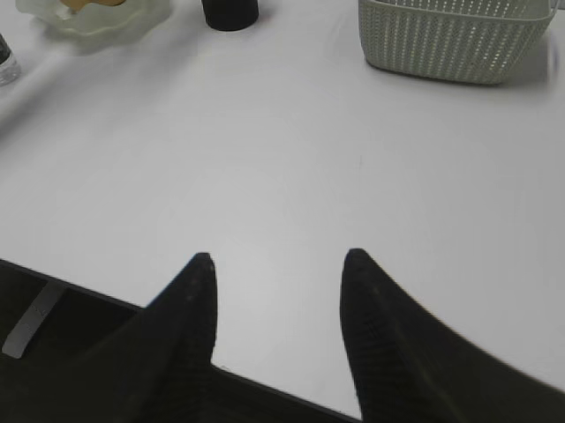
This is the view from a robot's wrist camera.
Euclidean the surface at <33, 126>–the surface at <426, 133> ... 0.442 metres
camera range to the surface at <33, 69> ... 0.572 metres
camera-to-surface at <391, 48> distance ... 0.486 metres
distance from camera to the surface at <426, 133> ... 0.453 metres
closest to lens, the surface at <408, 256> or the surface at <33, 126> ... the surface at <408, 256>
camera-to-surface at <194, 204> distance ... 0.417 metres
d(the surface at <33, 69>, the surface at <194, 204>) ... 0.337 metres
